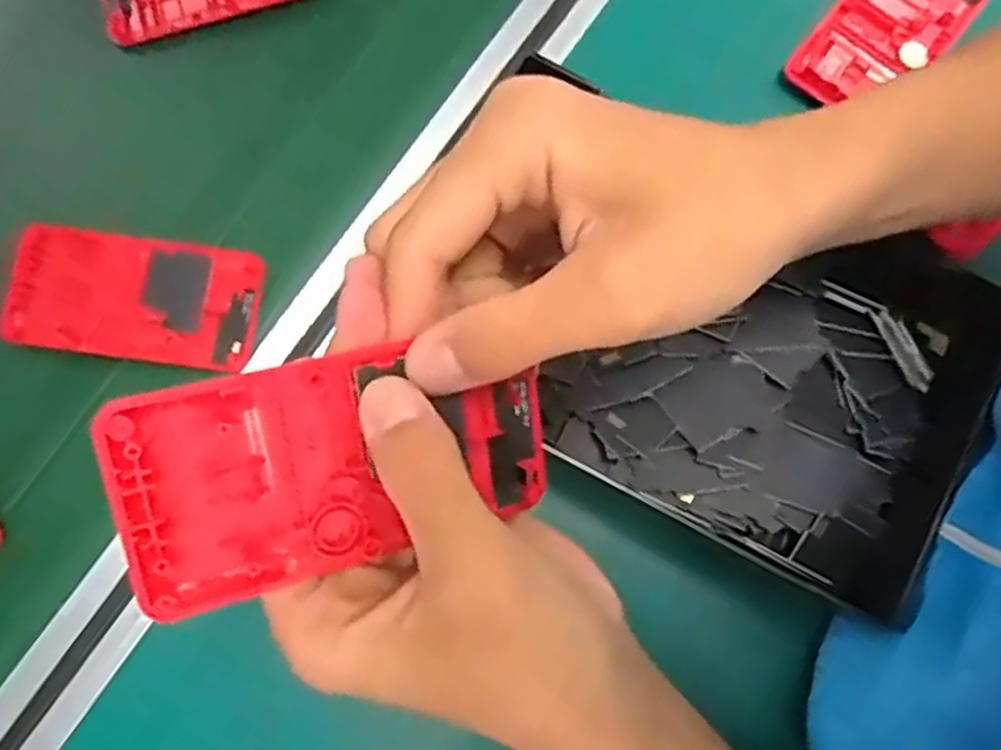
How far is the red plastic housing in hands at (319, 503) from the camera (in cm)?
22.1
